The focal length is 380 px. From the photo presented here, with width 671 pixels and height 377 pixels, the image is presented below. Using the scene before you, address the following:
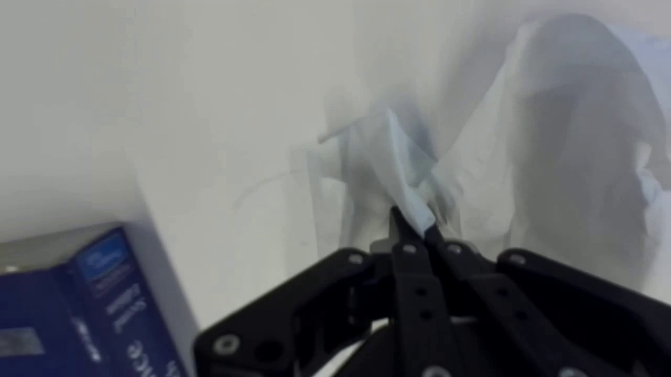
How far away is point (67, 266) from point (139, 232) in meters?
0.038

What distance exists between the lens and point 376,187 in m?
0.168

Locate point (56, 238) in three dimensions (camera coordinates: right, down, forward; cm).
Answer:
(-13.6, 2.3, 18.6)

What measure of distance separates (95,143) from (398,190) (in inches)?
5.51

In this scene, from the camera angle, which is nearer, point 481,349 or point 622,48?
point 481,349

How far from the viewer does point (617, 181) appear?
0.157m

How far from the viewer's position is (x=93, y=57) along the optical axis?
0.165 metres

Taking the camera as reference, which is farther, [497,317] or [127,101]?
[127,101]

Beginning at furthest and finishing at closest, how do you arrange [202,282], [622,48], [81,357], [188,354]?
1. [202,282]
2. [81,357]
3. [622,48]
4. [188,354]

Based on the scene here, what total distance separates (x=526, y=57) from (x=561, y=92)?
2.0cm

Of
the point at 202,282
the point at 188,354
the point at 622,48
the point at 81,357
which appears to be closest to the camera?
the point at 188,354

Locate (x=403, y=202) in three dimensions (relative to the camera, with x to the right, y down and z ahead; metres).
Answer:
(0.026, 0.005, 0.154)

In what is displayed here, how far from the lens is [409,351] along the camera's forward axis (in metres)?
0.075

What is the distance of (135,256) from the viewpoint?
0.636ft

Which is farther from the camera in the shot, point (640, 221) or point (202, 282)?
point (202, 282)

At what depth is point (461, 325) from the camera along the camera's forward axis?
0.310 feet

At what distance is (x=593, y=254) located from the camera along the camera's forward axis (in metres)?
0.166

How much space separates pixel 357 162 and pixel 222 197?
66 millimetres

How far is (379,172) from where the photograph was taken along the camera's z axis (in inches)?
6.38

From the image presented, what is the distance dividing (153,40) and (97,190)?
0.258 feet

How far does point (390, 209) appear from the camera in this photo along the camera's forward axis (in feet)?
0.551

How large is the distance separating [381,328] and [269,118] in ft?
0.343

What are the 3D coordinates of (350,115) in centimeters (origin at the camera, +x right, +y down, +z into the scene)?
(0.5, -3.1, 16.2)
